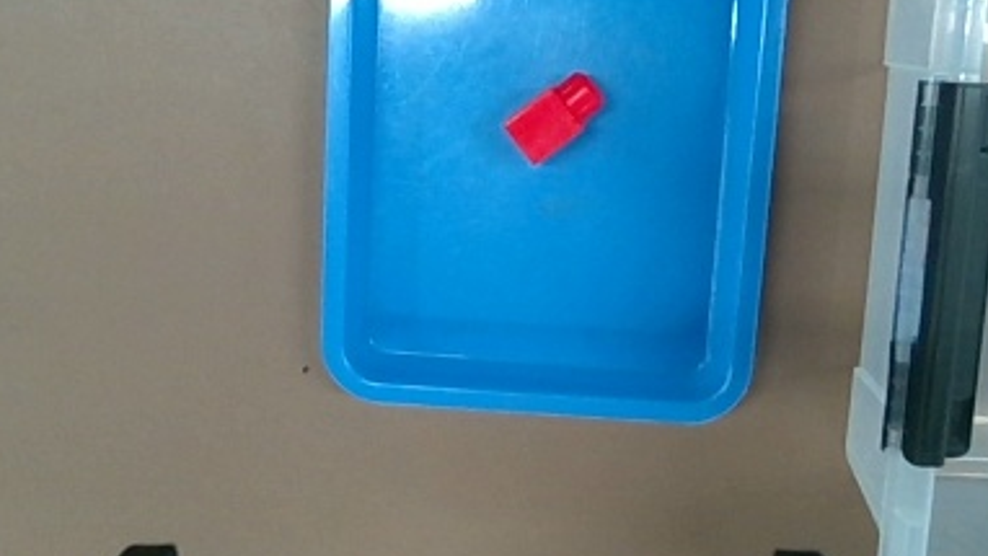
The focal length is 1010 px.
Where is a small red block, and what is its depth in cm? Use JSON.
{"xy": [557, 120], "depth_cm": 60.1}
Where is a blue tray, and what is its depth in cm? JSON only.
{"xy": [358, 120], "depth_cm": 61.5}
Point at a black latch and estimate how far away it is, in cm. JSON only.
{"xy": [950, 270], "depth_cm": 45.4}
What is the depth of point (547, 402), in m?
0.630
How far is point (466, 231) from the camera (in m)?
0.635
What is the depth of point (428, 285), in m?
0.642
